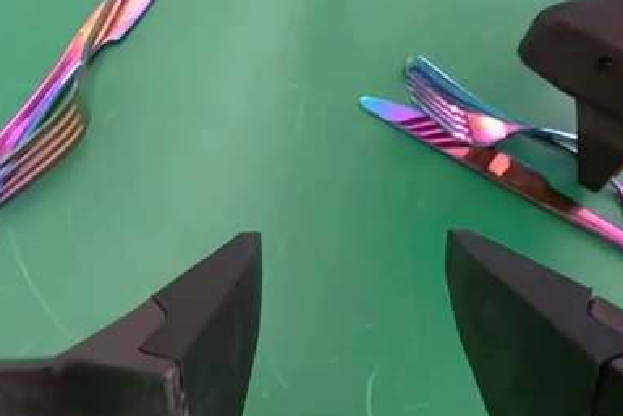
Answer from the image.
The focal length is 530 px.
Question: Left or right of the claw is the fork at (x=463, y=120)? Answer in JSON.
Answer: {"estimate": "right"}

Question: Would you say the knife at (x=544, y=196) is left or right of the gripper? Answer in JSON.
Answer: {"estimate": "right"}

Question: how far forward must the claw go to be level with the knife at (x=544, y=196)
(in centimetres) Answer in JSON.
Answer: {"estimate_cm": 15.0}

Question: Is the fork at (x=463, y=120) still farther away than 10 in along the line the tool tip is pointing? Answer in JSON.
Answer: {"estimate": false}

